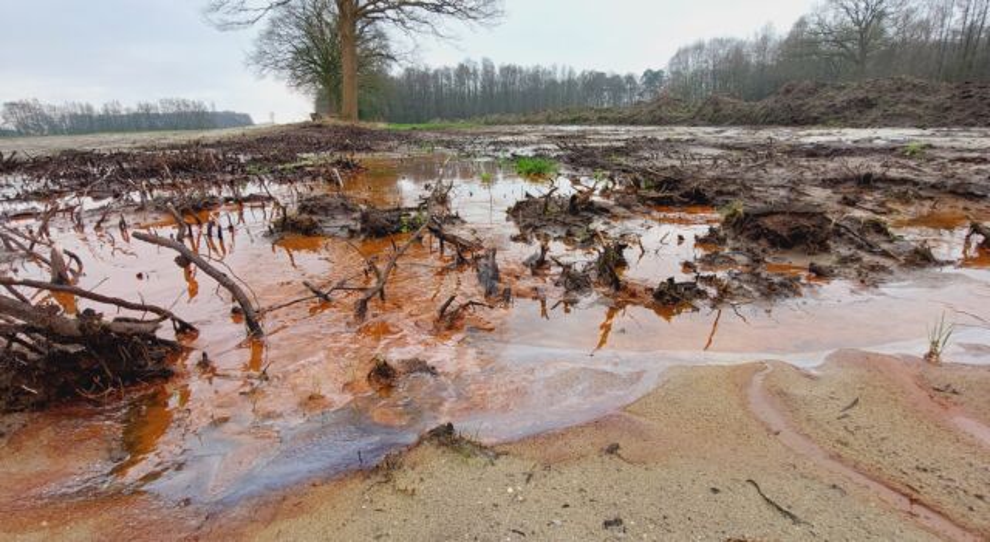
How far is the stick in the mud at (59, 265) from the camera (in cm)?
244.7
